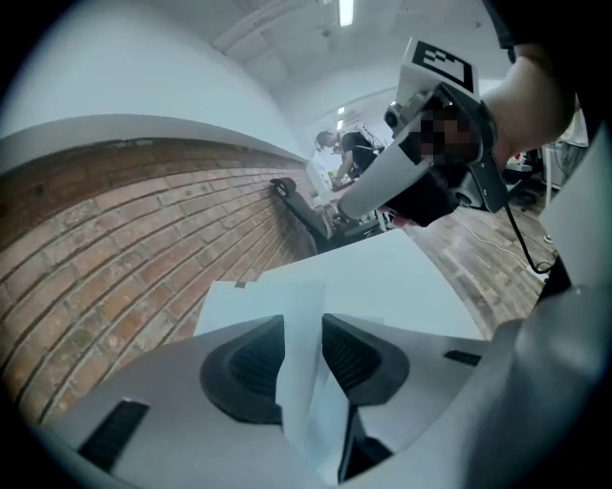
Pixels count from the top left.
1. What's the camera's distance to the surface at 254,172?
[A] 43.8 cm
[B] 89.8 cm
B
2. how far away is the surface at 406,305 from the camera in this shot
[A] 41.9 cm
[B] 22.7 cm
B
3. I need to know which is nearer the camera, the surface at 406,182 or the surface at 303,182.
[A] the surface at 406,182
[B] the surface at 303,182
A
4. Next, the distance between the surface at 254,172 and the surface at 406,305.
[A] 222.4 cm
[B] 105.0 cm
B
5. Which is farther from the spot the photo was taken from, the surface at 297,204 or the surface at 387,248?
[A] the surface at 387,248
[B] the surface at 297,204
B
